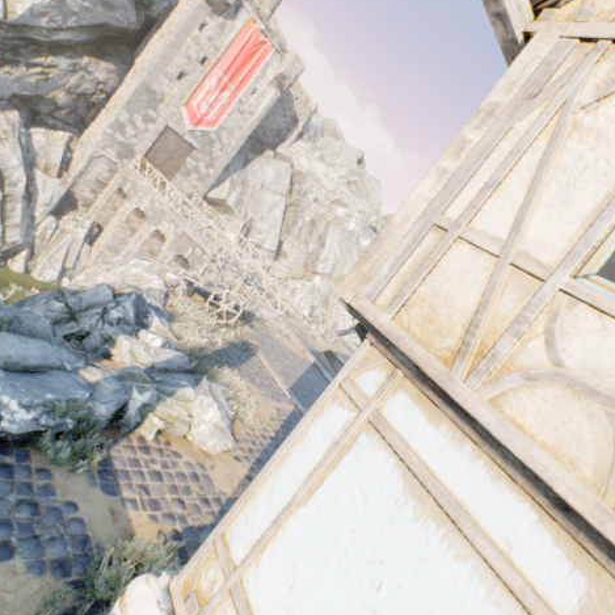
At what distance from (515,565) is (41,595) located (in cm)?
440

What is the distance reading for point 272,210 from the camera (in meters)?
39.5

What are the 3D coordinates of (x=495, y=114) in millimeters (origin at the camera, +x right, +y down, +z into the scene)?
(1637, -1680, 3427)

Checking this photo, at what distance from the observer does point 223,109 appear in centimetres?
3190

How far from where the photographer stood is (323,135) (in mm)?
44593

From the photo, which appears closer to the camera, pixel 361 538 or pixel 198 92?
pixel 361 538

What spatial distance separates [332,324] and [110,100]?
24.2m

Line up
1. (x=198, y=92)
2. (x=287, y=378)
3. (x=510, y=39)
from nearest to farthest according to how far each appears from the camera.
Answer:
(x=510, y=39)
(x=287, y=378)
(x=198, y=92)

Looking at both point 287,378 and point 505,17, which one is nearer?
point 505,17

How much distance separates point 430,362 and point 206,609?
109 inches

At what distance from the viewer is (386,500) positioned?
3.02 meters

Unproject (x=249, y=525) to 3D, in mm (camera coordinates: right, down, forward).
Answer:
(-471, 1849, 3761)

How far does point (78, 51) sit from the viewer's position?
1006 inches

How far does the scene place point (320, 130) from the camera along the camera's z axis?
43945mm

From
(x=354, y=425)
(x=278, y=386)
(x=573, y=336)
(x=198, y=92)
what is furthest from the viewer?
(x=198, y=92)

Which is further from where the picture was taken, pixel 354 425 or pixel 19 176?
pixel 19 176

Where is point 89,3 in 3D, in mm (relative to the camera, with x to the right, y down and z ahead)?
(-12075, -17086, 23777)

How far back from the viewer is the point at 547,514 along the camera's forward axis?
235cm

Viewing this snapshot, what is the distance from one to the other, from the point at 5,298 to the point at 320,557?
78.8 ft

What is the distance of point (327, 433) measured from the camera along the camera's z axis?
3.58 meters

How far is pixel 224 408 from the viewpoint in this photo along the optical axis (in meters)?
9.00

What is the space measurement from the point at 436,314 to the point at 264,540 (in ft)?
7.53

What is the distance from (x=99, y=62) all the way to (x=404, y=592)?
1281 inches
